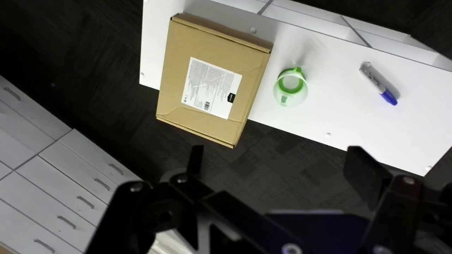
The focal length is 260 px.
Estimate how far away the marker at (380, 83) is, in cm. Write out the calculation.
Actual size ≈ 13.3 cm
Edges: (363, 63), (397, 103)
Apparent size = √((397 − 363)² + (103 − 63)²) = 52 px
Distance from the camera = focal length × actual size ÷ apparent size = 260 × 13.3 ÷ 52 = 66.5 cm
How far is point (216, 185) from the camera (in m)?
1.873
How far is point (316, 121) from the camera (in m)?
0.757
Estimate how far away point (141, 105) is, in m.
1.662
